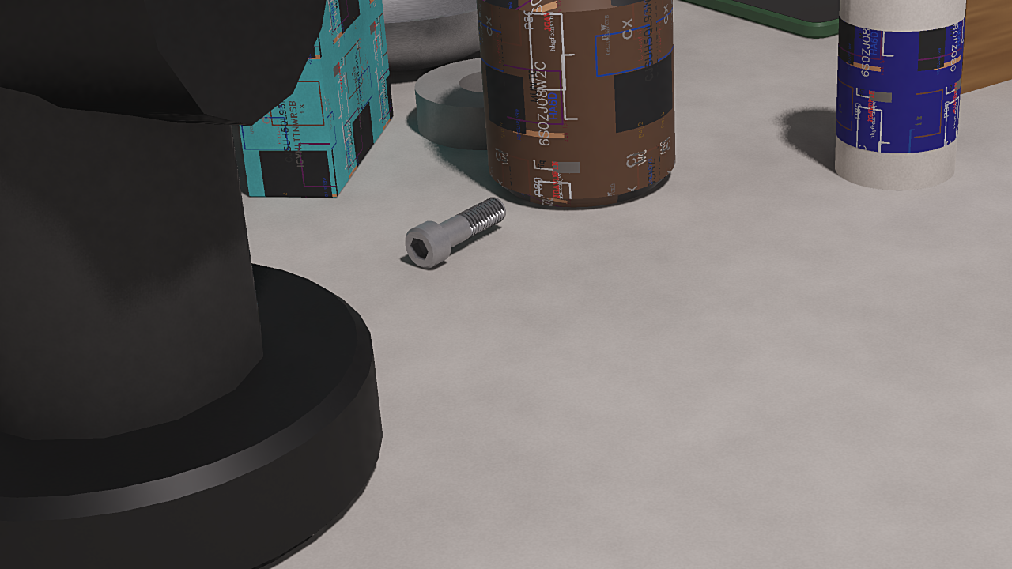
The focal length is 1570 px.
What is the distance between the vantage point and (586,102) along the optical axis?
0.576 meters

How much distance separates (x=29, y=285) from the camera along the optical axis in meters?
0.377

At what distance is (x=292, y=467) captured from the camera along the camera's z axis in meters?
0.393

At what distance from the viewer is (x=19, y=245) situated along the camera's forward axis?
1.222ft

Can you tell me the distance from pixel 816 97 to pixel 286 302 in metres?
0.324

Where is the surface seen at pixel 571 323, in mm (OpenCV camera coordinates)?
(21, 13, 513)

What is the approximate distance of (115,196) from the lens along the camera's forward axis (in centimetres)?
37.2

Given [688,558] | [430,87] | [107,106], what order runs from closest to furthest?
[107,106] → [688,558] → [430,87]

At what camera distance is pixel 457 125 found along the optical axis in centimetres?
66.2

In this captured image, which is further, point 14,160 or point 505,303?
point 505,303

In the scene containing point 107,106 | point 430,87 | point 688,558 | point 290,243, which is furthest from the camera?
point 430,87

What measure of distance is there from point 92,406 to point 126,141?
70 millimetres

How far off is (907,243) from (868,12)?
0.088 meters

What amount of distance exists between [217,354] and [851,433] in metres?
0.177

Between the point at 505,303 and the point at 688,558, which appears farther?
the point at 505,303

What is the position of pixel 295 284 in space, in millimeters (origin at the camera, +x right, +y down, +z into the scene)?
(-63, 0, 470)

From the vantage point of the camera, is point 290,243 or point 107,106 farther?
point 290,243

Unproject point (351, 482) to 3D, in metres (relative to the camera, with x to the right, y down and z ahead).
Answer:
(-0.041, 0.053, 0.417)

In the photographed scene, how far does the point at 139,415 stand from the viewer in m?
0.396

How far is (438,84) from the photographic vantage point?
686 millimetres

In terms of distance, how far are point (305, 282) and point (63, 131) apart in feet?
0.402

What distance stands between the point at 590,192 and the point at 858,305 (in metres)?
0.123

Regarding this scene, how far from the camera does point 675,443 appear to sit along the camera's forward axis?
0.441 meters
